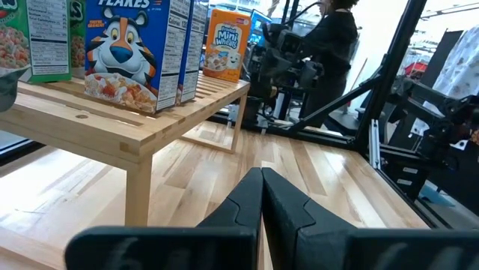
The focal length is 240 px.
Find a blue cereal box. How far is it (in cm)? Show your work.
Location: (135, 27)
Edges: (86, 54), (181, 56)
Size in the image = sqrt((181 - 86)^2 + (56 - 54)^2) = 95 px
Physical size ≈ 8.1 cm
Distance from the camera = focal length * physical size / size in the image = 240 * 8.1 / 95 = 20.5 cm
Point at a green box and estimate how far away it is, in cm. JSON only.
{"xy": [34, 19], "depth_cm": 20.9}
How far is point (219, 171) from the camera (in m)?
0.487
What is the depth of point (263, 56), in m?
0.540
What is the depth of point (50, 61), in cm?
23.3
